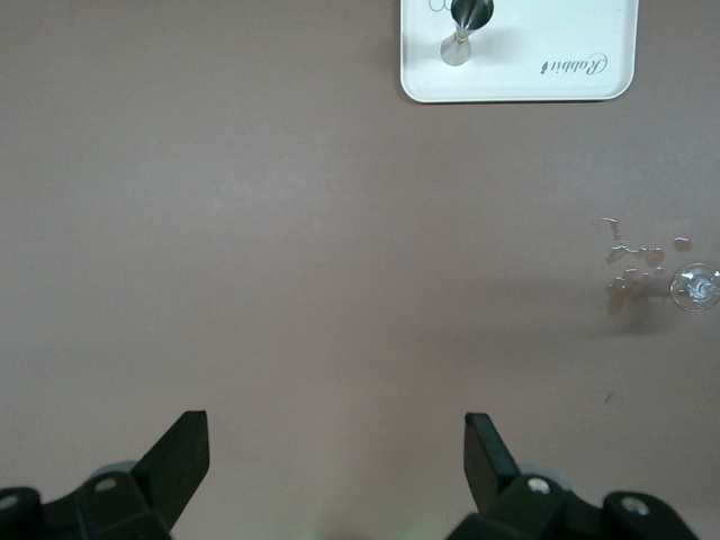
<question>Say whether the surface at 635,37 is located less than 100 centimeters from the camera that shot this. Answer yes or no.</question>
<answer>Yes.</answer>
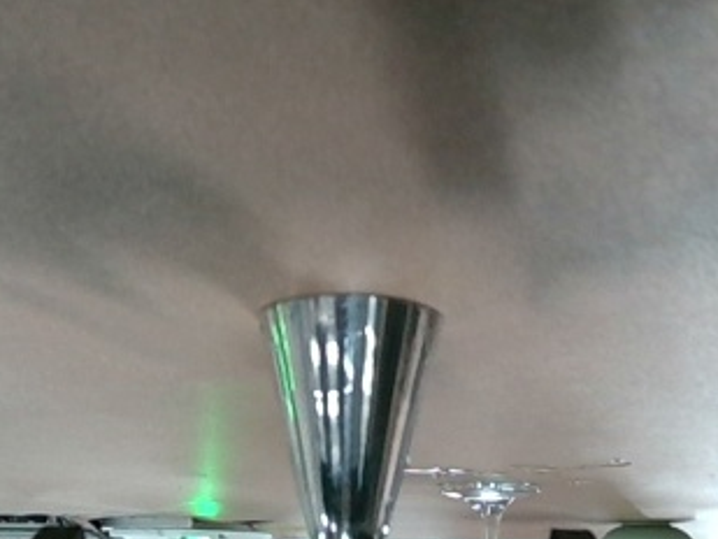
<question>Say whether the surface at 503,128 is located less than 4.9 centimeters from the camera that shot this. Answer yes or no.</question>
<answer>No.</answer>
